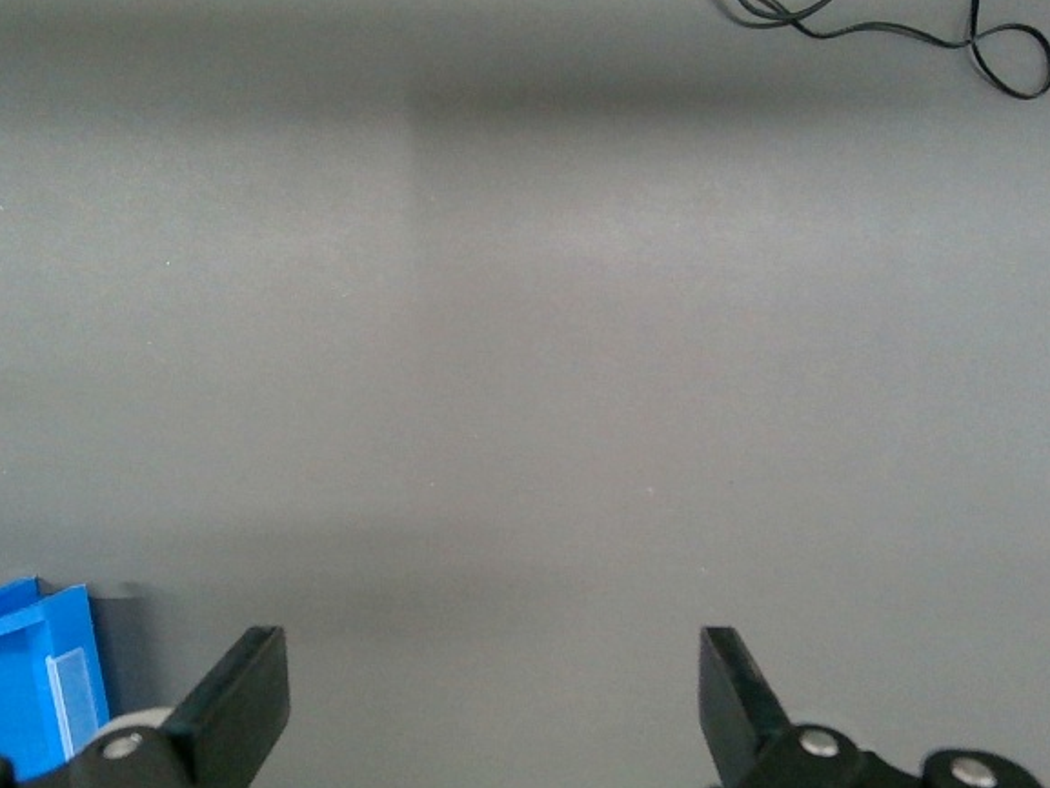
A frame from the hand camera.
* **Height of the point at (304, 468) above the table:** 0.0in
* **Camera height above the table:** 24.0in
